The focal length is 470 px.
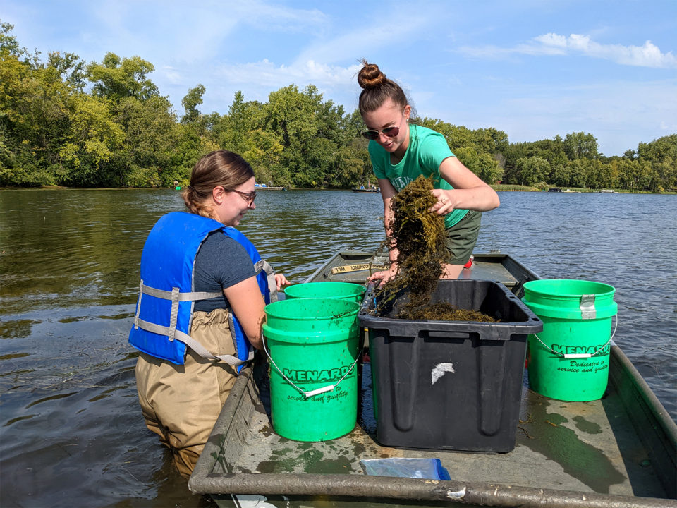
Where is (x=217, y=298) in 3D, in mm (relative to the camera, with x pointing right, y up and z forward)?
(-775, -283, 3029)

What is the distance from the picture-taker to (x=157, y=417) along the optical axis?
3.03 meters

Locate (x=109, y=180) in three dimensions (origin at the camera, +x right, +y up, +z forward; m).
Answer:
(-28.31, 9.03, 58.47)

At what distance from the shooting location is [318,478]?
7.13ft

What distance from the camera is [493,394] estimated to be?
2.60 m

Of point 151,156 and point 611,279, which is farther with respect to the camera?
point 151,156

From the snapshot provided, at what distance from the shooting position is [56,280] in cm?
1095

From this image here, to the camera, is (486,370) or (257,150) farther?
(257,150)

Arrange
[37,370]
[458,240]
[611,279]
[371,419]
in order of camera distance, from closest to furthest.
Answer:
[371,419] < [458,240] < [37,370] < [611,279]

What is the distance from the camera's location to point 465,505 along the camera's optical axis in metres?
2.16

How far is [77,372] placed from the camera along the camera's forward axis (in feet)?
19.3

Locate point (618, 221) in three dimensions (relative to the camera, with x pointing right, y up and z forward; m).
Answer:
(19.94, 2.33, 33.62)

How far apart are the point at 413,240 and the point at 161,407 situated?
187 cm

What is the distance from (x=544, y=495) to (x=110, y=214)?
94.2 feet

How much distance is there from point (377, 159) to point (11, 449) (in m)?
4.13

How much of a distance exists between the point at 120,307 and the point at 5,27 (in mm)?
65918

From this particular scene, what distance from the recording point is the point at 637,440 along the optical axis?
2.82 m

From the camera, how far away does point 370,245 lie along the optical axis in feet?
57.7

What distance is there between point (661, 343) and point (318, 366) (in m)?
7.39

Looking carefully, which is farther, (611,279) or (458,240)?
(611,279)

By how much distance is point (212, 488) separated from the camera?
218cm

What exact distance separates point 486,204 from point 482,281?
0.82 metres

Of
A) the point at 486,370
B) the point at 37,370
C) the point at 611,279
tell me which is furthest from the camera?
the point at 611,279
